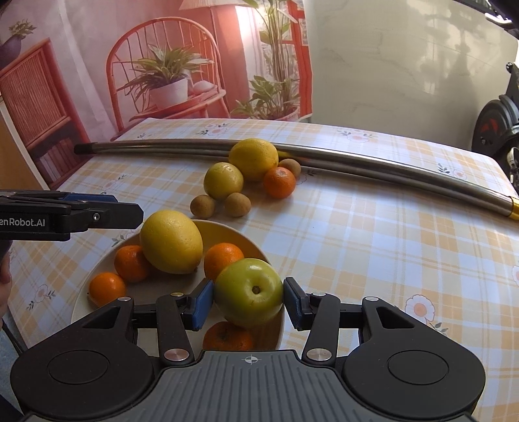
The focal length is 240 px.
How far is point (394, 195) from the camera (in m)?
0.26
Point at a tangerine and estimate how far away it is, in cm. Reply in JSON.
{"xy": [280, 182], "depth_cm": 26.4}
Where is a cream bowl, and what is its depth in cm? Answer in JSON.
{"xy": [247, 240], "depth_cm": 20.8}
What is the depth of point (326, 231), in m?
0.24
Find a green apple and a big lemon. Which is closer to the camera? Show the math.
Green apple: at (249, 296), depth ≈ 12.4 cm
Big lemon: at (171, 242), depth ≈ 19.6 cm
Depths: 12.4 < 19.6
Closer: green apple
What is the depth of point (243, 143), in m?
0.28
